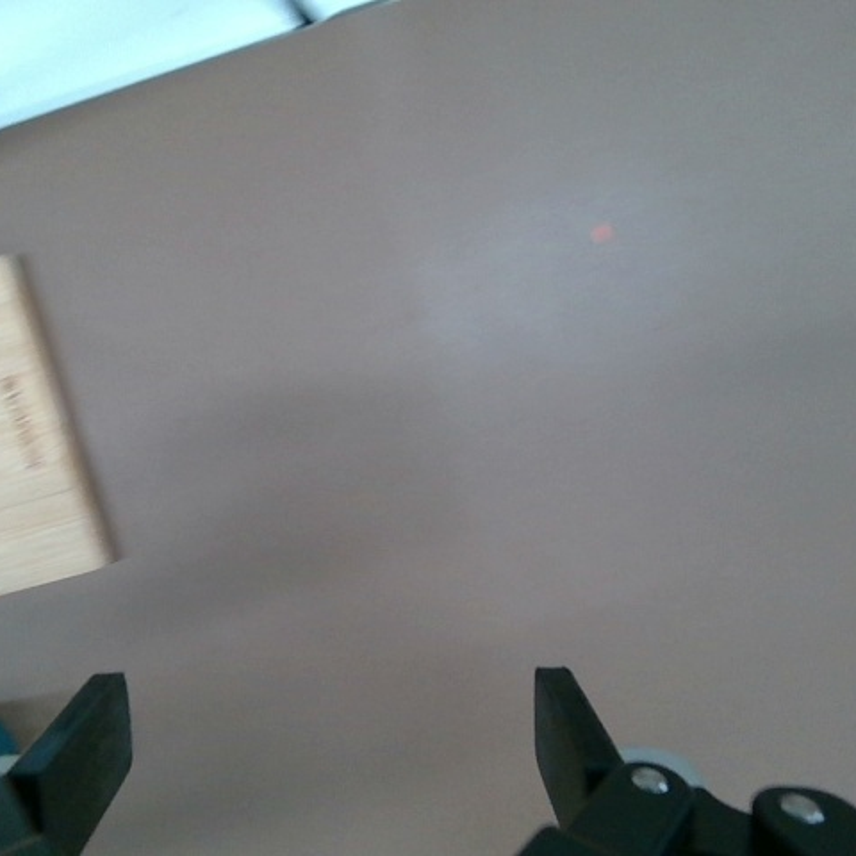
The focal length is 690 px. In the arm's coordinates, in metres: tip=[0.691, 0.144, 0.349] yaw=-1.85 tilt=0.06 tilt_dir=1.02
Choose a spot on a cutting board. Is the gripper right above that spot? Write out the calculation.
Cutting board: at (24, 526)
Where the gripper would land: (389, 463)
Offset right in the picture ≈ -0.274 m
Offset up in the picture ≈ -0.043 m
Picture right, in the arm's axes = (cos(yaw), sin(yaw)) = (cos(-1.85), sin(-1.85)) = (-0.276, -0.961)
Picture up, in the arm's axes = (-sin(yaw), cos(yaw)) = (0.961, -0.276)
Move = offset right × picture right + offset up × picture up = -0.274 × (-0.276, -0.961) + (-0.043) × (0.961, -0.276) = (0.034, 0.275) m
Goal = tip + move = (0.691, 0.144) + (0.034, 0.275) = (0.725, 0.419) m
Length of the move = √(0.034² + 0.275²) = 0.277 m
Lined up (within 0.02 m)? 0.277 ≥ 0.02, so no
